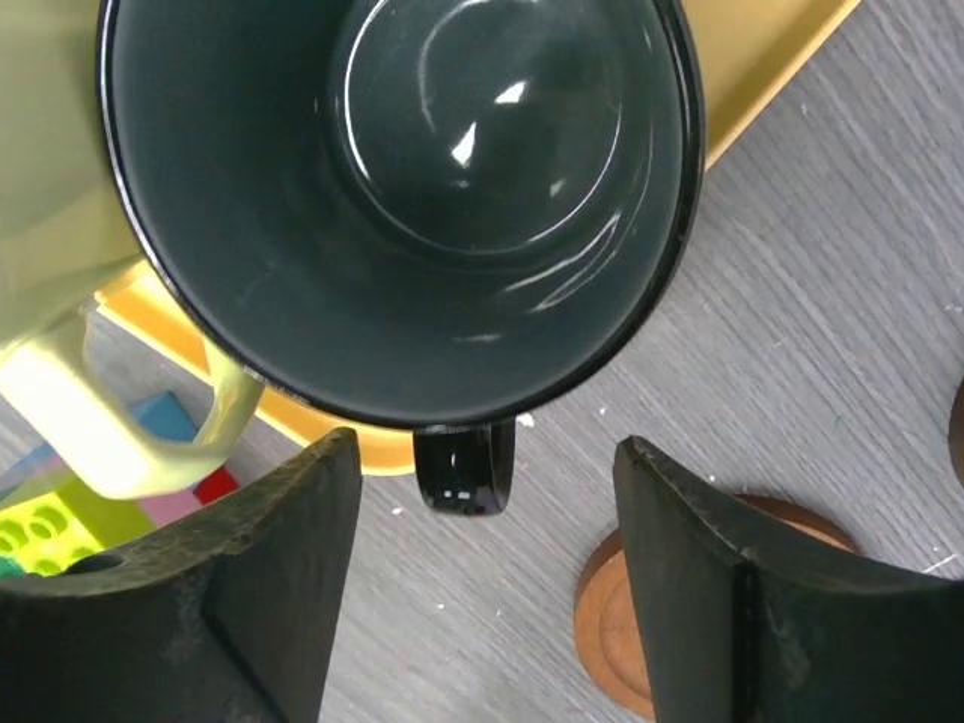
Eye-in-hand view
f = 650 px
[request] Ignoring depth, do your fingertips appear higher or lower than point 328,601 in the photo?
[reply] higher
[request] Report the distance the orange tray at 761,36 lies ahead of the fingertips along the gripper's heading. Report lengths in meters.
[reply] 0.079
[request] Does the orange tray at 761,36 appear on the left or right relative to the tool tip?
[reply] right
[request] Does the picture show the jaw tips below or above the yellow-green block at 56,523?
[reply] above
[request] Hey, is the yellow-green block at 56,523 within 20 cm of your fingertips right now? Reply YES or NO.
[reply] YES
